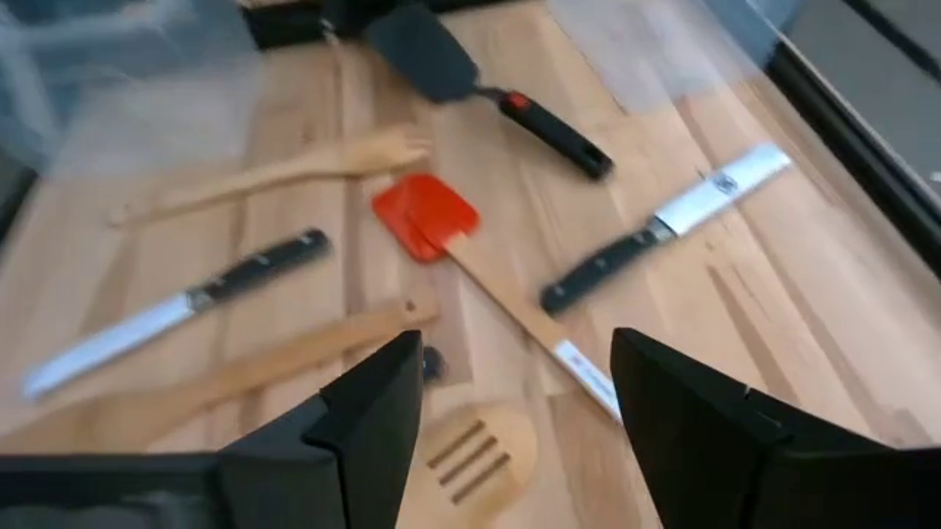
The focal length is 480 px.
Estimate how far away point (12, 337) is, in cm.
37.5
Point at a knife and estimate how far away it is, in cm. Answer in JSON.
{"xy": [291, 252], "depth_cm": 38.0}
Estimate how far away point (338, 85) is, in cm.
51.5
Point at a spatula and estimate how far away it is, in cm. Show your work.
Position in the image: (109, 425)
Edges: (30, 452), (426, 321)
Span in pixels = sqrt((426 - 30)**2 + (452 - 321)**2) = 417 px
True span ~ 28.1 cm
Distance from the camera = focal length * true span / span in pixels = 480 * 28.1 / 417 = 32.3 cm
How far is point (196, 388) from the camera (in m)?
0.332
